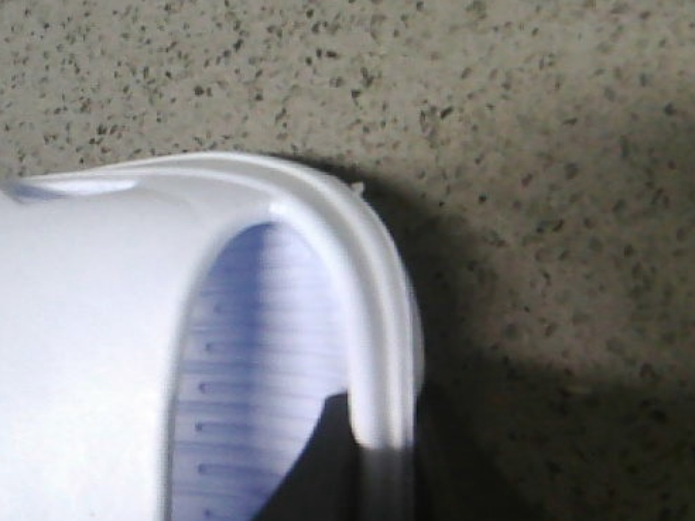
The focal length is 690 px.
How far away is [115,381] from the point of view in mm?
136

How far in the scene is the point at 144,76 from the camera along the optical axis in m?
0.189

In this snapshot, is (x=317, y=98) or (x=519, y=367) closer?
(x=519, y=367)

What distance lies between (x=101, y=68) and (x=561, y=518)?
163mm

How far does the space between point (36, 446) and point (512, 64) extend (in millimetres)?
124

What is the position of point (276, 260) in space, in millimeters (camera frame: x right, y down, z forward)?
(-14, 0, 137)

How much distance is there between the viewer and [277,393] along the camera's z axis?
13.6 cm

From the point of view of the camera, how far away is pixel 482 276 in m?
0.142

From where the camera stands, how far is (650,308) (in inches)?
5.01

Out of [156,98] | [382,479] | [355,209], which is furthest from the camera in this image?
[156,98]

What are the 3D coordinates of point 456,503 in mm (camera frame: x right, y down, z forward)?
(12, 28, 78)

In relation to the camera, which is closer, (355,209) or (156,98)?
(355,209)

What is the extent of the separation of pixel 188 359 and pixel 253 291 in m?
0.019

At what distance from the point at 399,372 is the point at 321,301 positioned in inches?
1.28

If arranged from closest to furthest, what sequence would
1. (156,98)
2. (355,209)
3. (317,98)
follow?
(355,209) → (317,98) → (156,98)

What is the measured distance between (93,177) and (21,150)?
0.049 m

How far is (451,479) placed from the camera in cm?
8.3

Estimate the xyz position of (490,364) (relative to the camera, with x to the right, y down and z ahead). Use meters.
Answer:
(0.029, 0.021, 0.138)

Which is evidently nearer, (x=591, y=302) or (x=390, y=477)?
(x=390, y=477)

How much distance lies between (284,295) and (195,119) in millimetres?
66

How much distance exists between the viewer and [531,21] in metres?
0.146

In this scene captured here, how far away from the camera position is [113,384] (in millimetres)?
136

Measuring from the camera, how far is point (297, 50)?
17.0 centimetres
